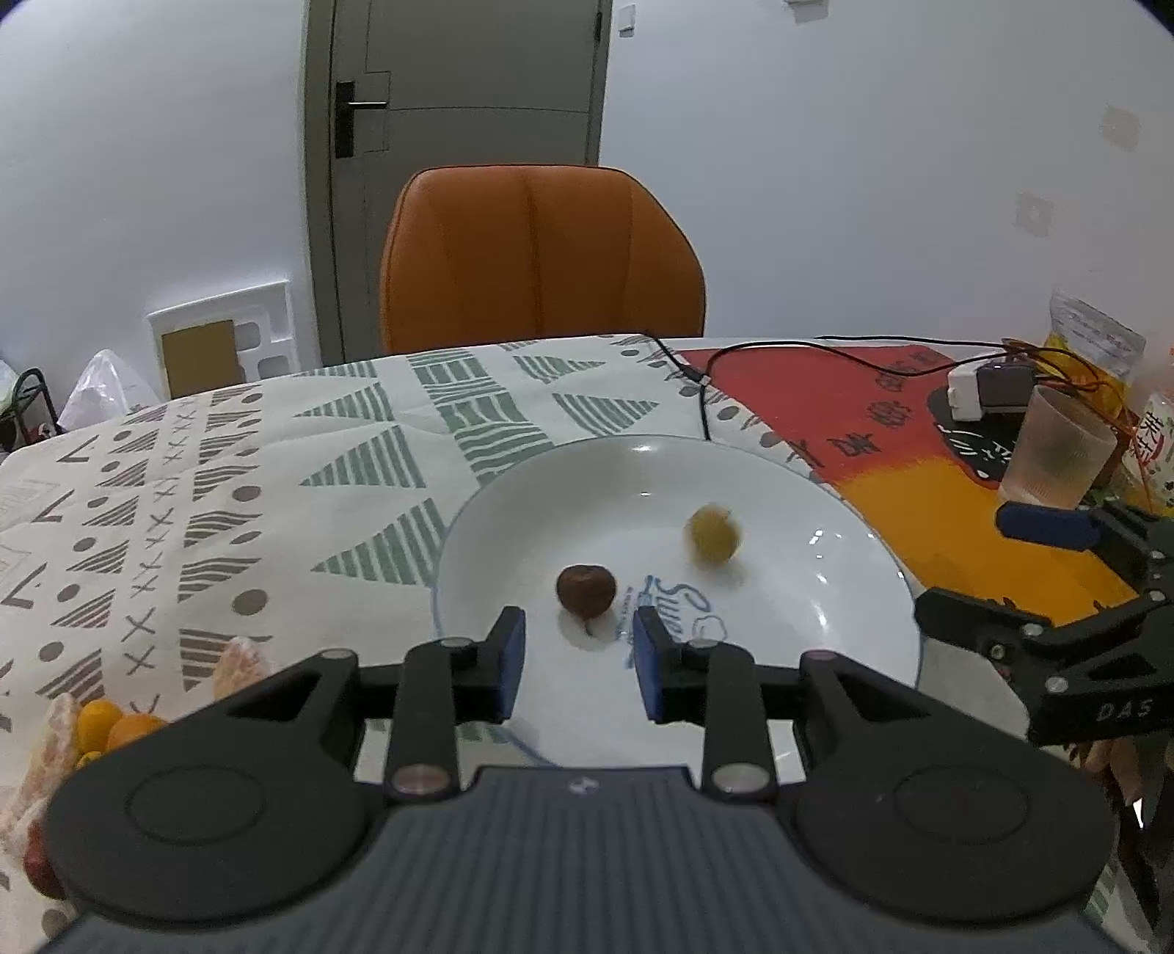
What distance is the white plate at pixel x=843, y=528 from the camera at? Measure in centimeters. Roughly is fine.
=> 25
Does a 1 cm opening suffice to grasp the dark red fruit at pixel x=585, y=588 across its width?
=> no
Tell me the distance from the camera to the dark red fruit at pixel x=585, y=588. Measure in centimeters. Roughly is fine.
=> 22
